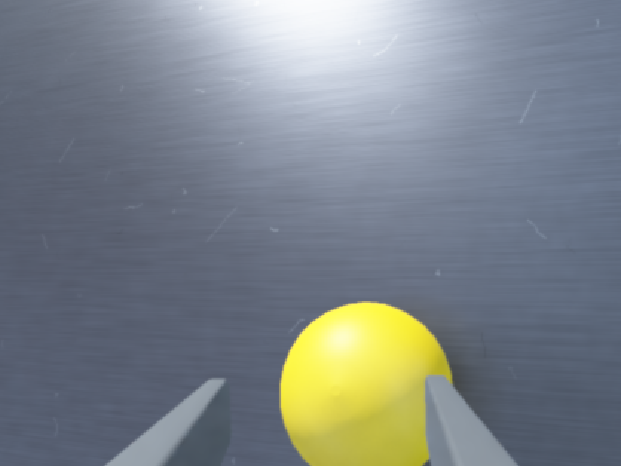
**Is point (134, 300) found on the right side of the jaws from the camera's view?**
No.

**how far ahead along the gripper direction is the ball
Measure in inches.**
1.9 in.

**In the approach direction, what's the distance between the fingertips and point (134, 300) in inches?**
6.6 in.

